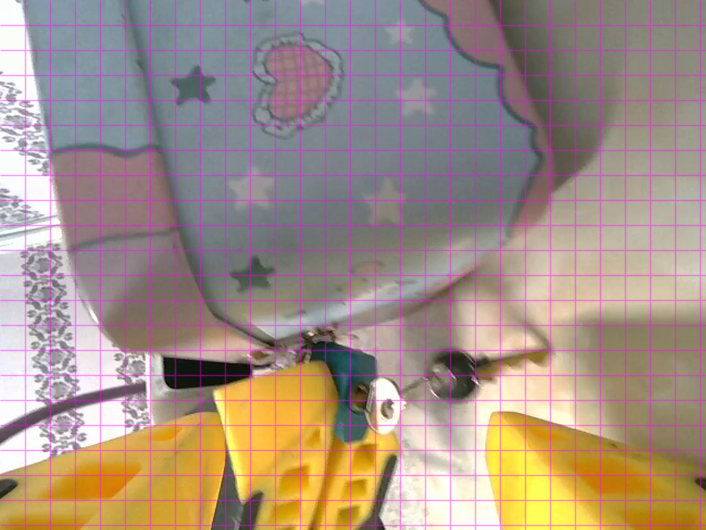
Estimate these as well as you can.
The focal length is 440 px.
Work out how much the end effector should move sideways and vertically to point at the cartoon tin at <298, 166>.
left 0.9 cm, up 5.8 cm
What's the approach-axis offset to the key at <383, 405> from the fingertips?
2.1 cm
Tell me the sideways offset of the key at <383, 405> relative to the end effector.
right 0.8 cm
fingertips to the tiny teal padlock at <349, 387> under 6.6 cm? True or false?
true
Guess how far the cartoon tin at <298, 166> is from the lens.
6.6 cm
